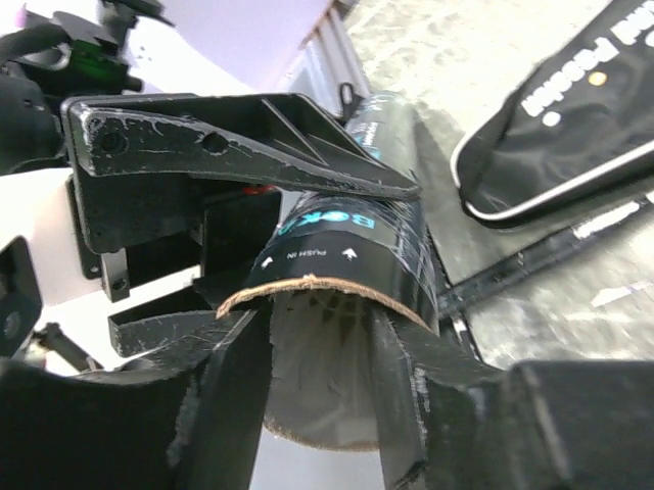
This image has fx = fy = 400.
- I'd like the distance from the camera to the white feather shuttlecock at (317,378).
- 14.7 cm
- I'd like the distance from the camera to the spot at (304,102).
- 18.9 cm
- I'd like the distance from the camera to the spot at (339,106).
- 56.5 cm
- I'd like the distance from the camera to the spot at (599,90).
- 28.6 cm
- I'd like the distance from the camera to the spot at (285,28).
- 63.6 cm
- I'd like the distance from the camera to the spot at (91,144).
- 12.7 cm
